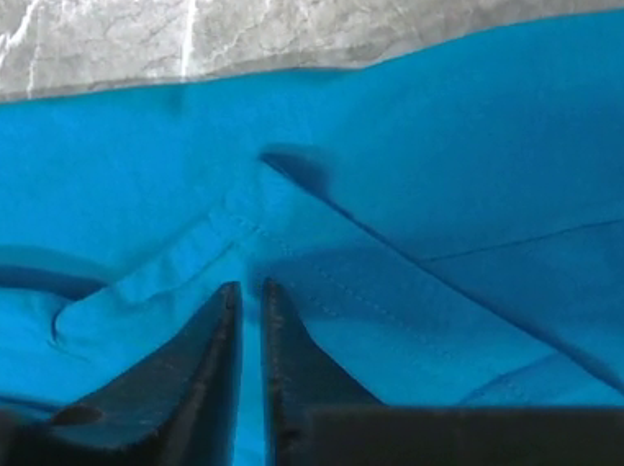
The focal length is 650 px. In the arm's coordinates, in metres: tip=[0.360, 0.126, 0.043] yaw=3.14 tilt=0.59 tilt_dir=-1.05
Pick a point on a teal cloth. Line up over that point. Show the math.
Teal cloth: pixel (520, 215)
Going straight down, the gripper lands at: (274, 269)
Error right in the picture: about 0.056 m
Error up in the picture: about 0.019 m
Picture right, in the arm's axes = (cos(yaw), sin(yaw)) = (cos(3.14), sin(3.14)) = (-1.000, 0.002)
Picture up, in the arm's axes = (-sin(yaw), cos(yaw)) = (-0.002, -1.000)
Move = error right * picture right + error up * picture up = 0.056 * (-1.000, 0.002) + 0.019 * (-0.002, -1.000) = (-0.056, -0.019) m
Goal = tip + move = (0.360, 0.126) + (-0.056, -0.019) = (0.304, 0.107) m
Distance to move = sqrt((-0.056)^2 + (-0.019)^2) = 0.059 m
Lined up to begin with (within 0.02 m)? 0.059 >= 0.02, so no
